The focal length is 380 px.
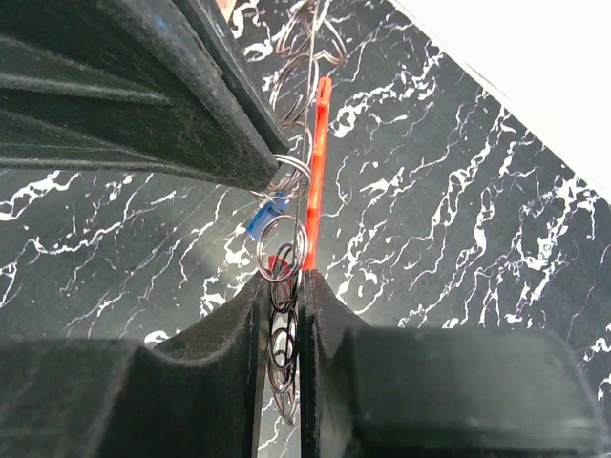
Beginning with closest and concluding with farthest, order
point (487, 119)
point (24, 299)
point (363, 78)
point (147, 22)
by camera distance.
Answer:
1. point (147, 22)
2. point (24, 299)
3. point (363, 78)
4. point (487, 119)

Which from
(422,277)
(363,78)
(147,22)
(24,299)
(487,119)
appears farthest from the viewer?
(487,119)

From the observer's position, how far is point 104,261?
0.364 metres

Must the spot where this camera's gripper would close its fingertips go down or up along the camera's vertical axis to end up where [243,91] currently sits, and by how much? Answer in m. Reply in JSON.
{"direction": "up", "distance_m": 0.049}

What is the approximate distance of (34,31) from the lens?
6.5 centimetres

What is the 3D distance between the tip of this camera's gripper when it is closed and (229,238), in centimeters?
25.5

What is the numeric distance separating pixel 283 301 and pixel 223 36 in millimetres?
85

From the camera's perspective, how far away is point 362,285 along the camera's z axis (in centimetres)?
41.6

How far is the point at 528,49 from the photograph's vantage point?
0.459 metres

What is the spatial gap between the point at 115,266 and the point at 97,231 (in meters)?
0.039

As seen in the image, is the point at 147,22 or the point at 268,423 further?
the point at 268,423

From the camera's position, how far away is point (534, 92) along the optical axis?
1.618 ft

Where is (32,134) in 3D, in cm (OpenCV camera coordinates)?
(-6.1, -2.2, 8.3)

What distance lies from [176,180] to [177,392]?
0.373 meters

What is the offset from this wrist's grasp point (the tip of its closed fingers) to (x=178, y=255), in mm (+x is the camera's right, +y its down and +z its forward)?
(-122, 6, 231)

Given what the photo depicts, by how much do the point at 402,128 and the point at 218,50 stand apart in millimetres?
417

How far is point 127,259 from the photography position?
1.211ft

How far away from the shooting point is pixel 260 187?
0.348ft

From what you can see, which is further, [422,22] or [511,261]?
[422,22]

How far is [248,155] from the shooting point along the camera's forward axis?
9.2 centimetres

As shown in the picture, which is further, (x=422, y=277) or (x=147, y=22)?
(x=422, y=277)

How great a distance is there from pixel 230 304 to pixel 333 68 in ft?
1.375

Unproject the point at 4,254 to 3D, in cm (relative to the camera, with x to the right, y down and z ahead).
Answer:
(-28.2, 2.0, 34.7)

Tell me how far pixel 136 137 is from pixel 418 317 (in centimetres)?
39.3

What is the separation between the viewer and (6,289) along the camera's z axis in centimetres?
34.2

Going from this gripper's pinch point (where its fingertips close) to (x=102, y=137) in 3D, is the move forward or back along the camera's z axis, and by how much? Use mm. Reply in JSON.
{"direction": "back", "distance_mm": 61}

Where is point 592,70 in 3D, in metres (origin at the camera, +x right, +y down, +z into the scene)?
(0.335, -0.190, 0.435)
